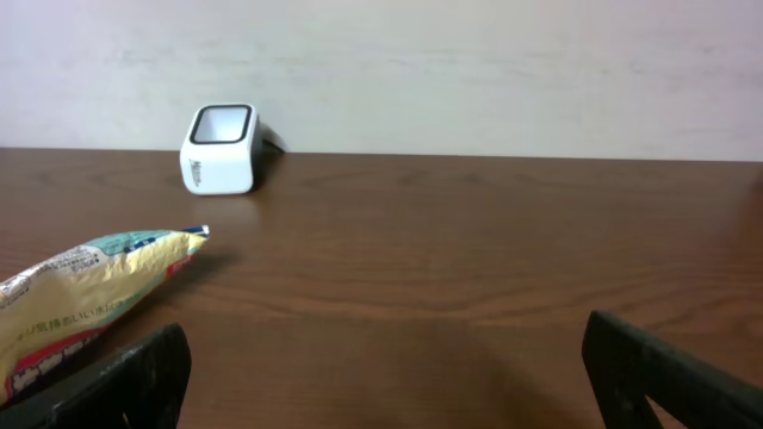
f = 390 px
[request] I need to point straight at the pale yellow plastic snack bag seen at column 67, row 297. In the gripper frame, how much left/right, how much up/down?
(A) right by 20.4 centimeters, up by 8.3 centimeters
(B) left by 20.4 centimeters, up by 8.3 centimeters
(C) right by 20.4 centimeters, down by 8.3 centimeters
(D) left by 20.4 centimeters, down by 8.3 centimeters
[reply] D
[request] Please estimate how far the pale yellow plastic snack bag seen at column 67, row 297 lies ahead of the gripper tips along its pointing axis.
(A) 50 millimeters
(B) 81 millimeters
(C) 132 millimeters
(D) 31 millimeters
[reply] C
